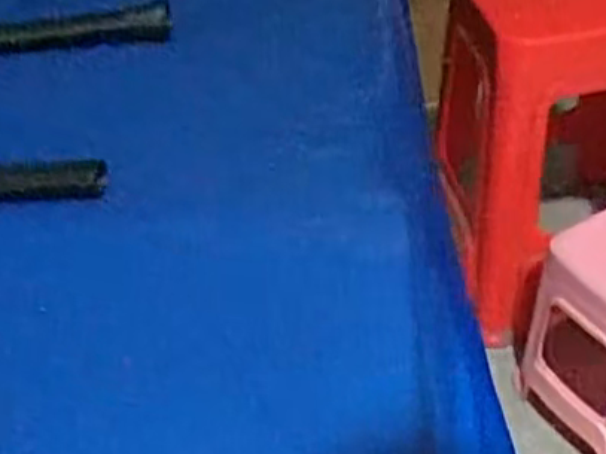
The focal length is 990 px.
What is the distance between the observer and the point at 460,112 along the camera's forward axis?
4.470 feet

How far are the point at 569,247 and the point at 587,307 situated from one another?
9.0 cm

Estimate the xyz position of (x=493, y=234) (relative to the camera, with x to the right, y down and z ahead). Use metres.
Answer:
(0.289, 0.012, 1.478)

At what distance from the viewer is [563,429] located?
134.0cm

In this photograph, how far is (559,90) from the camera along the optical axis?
4.468 ft

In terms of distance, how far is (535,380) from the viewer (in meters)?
1.356

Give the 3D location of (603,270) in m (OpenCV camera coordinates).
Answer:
(0.390, 0.056, 1.258)

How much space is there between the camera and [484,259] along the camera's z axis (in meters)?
1.494

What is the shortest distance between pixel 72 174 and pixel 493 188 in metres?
0.891

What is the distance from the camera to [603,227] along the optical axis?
1.317m

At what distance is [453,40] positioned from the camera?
50.90 inches

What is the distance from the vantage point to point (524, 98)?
1.355 m

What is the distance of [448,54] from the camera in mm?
1305

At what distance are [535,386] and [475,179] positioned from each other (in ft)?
1.028

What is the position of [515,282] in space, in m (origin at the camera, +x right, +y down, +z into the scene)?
(0.335, 0.087, 1.530)
